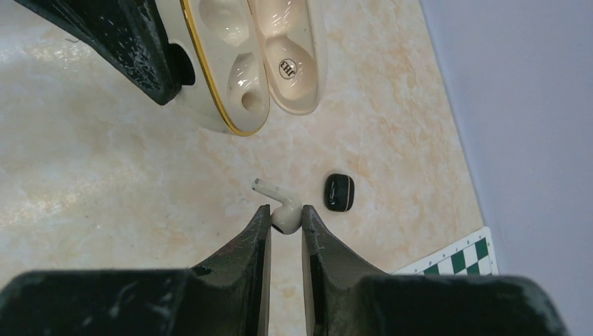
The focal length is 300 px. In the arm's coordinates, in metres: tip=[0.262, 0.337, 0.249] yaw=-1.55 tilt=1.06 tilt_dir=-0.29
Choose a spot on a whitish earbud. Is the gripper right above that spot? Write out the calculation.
Whitish earbud: pixel (287, 213)
Spot straight below the gripper: (288, 211)
Gap right in the picture ≈ -0.005 m
Gap up in the picture ≈ -0.001 m
Picture right, in the arm's axes = (cos(yaw), sin(yaw)) = (cos(-1.55), sin(-1.55)) = (0.021, -1.000)
Picture up, in the arm's axes = (-sin(yaw), cos(yaw)) = (1.000, 0.021)
Move = gap right × picture right + gap up × picture up = -0.005 × (0.021, -1.000) + (-0.001) × (1.000, 0.021) = (-0.001, 0.005) m
Target = tip + move = (0.262, 0.337) + (-0.001, 0.005) = (0.261, 0.342) m
Length of the move = √((-0.001)² + 0.005²) = 0.005 m
Lined up (within 0.02 m)? 0.005 < 0.02, so yes
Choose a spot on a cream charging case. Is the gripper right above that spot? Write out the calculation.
Cream charging case: pixel (252, 41)
Spot straight below the gripper: (288, 211)
Gap right in the picture ≈ -0.039 m
Gap up in the picture ≈ 0.053 m
Picture right, in the arm's axes = (cos(yaw), sin(yaw)) = (cos(-1.55), sin(-1.55)) = (0.021, -1.000)
Picture up, in the arm's axes = (-sin(yaw), cos(yaw)) = (1.000, 0.021)
Move = gap right × picture right + gap up × picture up = -0.039 × (0.021, -1.000) + 0.053 × (1.000, 0.021) = (0.052, 0.040) m
Target = tip + move = (0.262, 0.337) + (0.052, 0.040) = (0.314, 0.377) m
Length of the move = √(0.052² + 0.040²) = 0.066 m
Lined up (within 0.02 m)? 0.066 ≥ 0.02, so no
